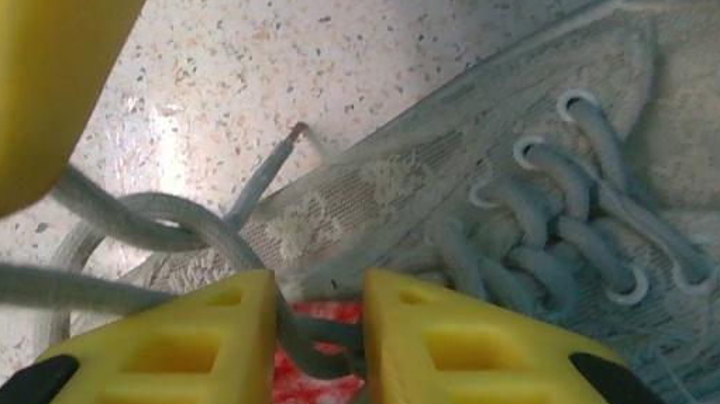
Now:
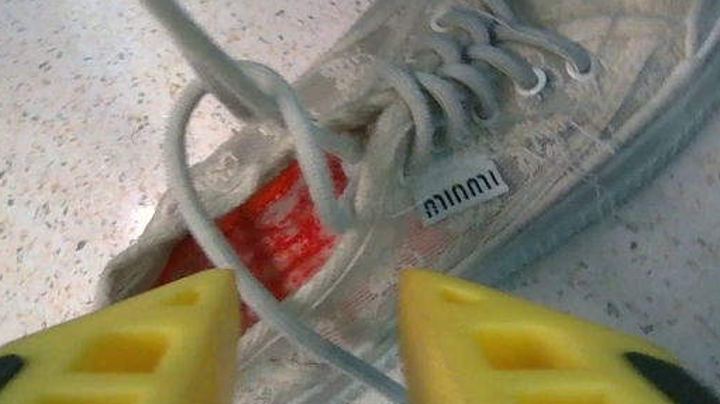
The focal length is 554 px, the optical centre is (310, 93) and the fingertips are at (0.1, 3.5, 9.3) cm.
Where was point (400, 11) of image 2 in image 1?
[480, 119]
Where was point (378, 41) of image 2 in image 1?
[441, 151]
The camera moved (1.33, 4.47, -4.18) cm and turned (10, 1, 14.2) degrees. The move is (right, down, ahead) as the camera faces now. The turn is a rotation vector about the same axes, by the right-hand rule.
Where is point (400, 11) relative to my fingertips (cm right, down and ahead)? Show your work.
Match in image 1: (480, 119)
Lens distortion: small
Corrected for the turn = (480, 119) rotated by (-10, -1, -14.2) degrees = (486, 174)
Shift in y = 174 − 11 = 163 px
Pixels from centre = 174 − 93 = 81 px
Depth = (focal length × move down − pixels from centre × move ahead) / shift = (554 × 4.47 − 81 × (-4.18)) / 163 = (2476.38 − (-338.58)) / 163 = 2814.96 / 163 = 17.3 cm
Right of the camera = (x − centre x) × depth / focal length = (400 − 310) × 17.3 / 554 = 2.8 cm
Down from the camera = (y − centre y) × depth / focal length = (11 − 93) × 17.3 / 554 = -2.6 cm
From the fingertips = (right, down, depth) − fingertips = (2.8, -2.6, 17.3) − (0.1, 3.5, 9.3) = (2.7, -6.1, 8.0) cm
Between the fingers? no
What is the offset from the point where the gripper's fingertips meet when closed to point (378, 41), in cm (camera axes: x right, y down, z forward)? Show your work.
Match in image 1: (441, 151)
Lens distortion: small
Corrected for the turn = (441, 151) rotated by (-10, -1, -14.2) degrees = (457, 216)
Shift in y = 216 − 41 = 175 px
Pixels from centre = 216 − 93 = 123 px
Depth = (focal length × move down − pixels from centre × move ahead) / shift = (554 × 4.47 − 123 × (-4.18)) / 175 = (2476.38 − (-514.14)) / 175 = 2990.52 / 175 = 17.1 cm
Right of the camera = (x − centre x) × depth / focal length = (378 − 310) × 17.1 / 554 = 2.1 cm
Down from the camera = (y − centre y) × depth / focal length = (41 − 93) × 17.1 / 554 = -1.6 cm
From the fingertips = (right, down, depth) − fingertips = (2.1, -1.6, 17.1) − (0.1, 3.5, 9.3) = (2.0, -5.1, 7.8) cm
Between the fingers? no
